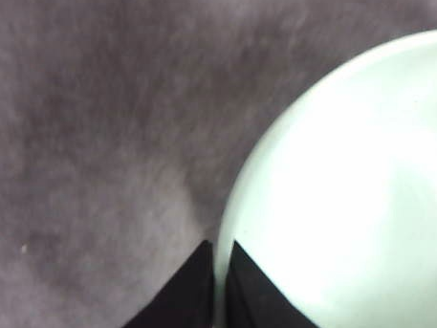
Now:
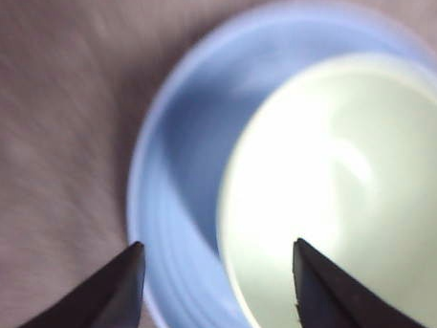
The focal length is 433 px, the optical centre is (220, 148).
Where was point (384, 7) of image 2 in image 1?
out of view
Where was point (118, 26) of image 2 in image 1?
out of view
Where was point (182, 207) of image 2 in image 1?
out of view
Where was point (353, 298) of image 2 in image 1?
on the gripper
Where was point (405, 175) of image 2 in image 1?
out of view
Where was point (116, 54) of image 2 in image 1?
out of view
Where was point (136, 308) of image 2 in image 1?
on the gripper
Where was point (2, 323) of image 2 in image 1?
out of view
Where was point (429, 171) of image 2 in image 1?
out of view
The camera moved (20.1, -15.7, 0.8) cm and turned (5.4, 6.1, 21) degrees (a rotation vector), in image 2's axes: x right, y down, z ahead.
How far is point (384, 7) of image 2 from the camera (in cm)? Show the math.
Same point in image 1: out of view, so can't triangulate
Depth ~ 27.7 cm
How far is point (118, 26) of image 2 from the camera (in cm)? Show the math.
Same point in image 1: out of view, so can't triangulate
Depth ~ 22.9 cm
